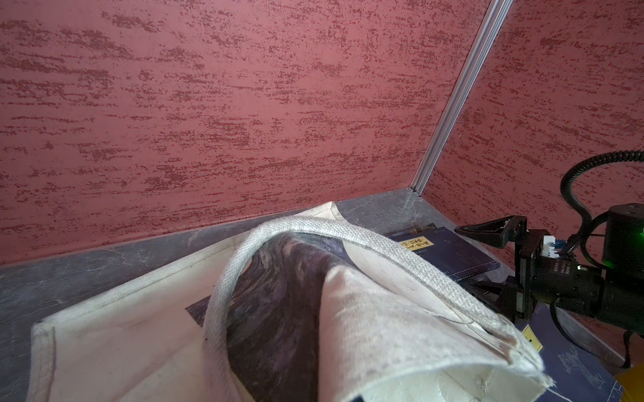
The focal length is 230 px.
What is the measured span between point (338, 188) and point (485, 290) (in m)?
0.407

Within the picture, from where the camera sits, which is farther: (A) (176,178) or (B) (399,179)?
(B) (399,179)

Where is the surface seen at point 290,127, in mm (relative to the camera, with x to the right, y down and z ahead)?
(-64, -146, 491)

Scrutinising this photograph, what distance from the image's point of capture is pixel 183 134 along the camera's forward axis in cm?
40.4

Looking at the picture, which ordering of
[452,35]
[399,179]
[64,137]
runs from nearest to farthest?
1. [64,137]
2. [452,35]
3. [399,179]

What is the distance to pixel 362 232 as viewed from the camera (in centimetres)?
21.0

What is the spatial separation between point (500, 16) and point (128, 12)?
79.3 centimetres

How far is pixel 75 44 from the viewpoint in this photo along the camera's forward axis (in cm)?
28.8

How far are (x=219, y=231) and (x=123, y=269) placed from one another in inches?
6.64

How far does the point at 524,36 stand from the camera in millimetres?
549

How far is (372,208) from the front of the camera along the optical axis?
0.669 metres

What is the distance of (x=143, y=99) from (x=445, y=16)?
64.7 cm

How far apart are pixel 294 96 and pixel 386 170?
40.0cm

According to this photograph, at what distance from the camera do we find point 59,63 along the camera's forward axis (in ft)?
0.954

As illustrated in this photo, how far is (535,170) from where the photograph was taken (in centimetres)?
56.7

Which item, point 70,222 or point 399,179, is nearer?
point 70,222

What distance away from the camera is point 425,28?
514mm

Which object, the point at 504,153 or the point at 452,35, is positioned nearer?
the point at 452,35

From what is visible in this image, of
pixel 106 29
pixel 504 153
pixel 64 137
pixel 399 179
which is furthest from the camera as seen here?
pixel 399 179

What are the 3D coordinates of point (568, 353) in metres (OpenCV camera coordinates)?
(0.375, 0.218, 0.338)

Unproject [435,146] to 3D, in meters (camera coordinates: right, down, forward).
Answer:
(0.393, -0.167, 0.764)

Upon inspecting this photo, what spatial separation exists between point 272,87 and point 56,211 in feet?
1.374

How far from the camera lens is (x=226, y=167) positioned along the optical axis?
474mm
